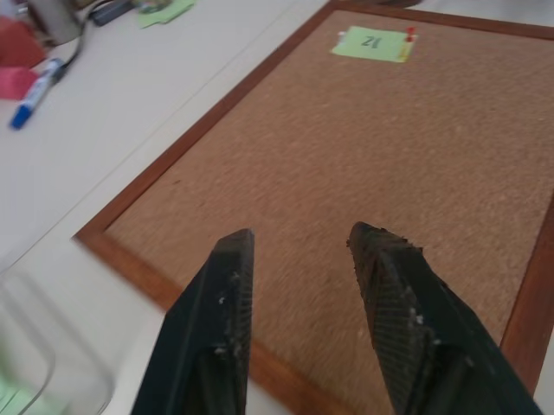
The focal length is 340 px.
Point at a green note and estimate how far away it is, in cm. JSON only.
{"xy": [360, 42], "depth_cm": 35.2}
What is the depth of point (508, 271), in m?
0.194
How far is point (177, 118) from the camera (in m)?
0.343
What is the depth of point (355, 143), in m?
0.270
